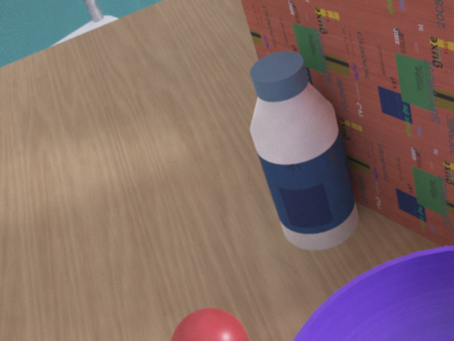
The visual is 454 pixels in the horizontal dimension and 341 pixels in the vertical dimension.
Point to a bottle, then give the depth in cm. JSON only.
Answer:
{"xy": [301, 154], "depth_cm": 37.1}

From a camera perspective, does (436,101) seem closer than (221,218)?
Yes

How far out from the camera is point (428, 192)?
371 millimetres

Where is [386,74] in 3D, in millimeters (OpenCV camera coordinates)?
(81, -49, 339)

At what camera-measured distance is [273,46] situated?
0.406 m

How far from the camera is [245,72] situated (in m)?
0.608

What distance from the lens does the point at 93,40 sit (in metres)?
0.756

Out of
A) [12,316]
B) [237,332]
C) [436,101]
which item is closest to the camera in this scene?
[436,101]

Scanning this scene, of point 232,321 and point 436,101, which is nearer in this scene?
point 436,101

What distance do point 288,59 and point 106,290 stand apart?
199 mm

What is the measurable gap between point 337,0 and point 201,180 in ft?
0.689

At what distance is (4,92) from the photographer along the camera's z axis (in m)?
0.721

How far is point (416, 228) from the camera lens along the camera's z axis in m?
0.404

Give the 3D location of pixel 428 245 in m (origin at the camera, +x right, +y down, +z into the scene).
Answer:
(0.120, 0.045, 0.398)

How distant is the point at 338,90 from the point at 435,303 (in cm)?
12.8

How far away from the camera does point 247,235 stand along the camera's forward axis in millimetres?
448

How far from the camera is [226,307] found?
0.406m

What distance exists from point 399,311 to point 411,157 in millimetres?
84
